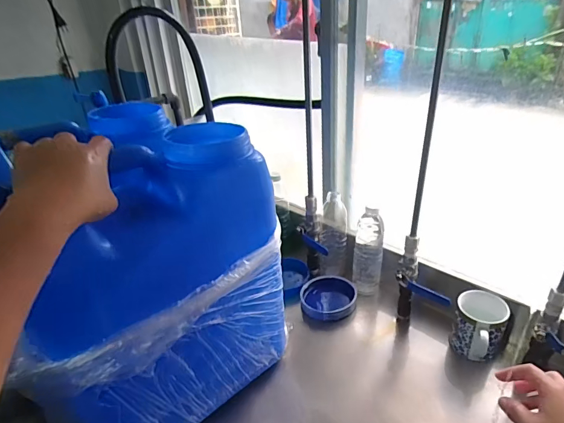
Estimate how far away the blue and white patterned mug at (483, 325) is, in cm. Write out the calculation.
Opposite edges: (486, 291), (469, 360)
Actual span ≈ 13.3 cm
Span in pixels = √((486 − 469)² + (360 − 291)²) = 71 px
Focal length ≈ 390 px
Distance = focal length × actual span / span in pixels = 390 × 13.3 / 71 = 73.1 cm
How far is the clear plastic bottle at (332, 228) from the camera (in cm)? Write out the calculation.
Opposite edges: (335, 192), (333, 275)
Actual span ≈ 19.9 cm
Span in pixels = √((335 − 333)² + (275 − 192)²) = 83 px
Distance = focal length × actual span / span in pixels = 390 × 19.9 / 83 = 93.5 cm
